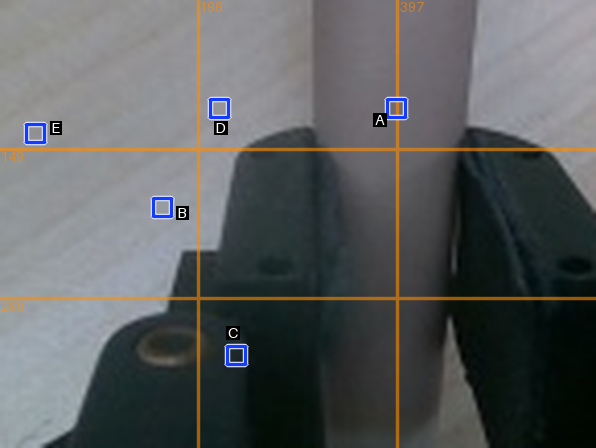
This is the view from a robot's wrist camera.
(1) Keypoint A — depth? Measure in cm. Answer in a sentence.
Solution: It's 8.6 cm away.
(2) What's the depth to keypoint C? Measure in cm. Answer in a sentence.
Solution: I'd say 6.9 cm.
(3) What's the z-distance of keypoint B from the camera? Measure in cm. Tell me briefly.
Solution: 14.1 cm from the camera.
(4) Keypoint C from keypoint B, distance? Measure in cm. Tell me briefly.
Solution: Looks like 7.5 cm.
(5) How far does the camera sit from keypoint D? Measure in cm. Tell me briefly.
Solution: About 14.4 cm from the camera.
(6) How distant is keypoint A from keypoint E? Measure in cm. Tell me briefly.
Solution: About 7.6 cm apart.
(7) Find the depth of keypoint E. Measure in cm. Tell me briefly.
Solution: Approximately 14.2 cm.
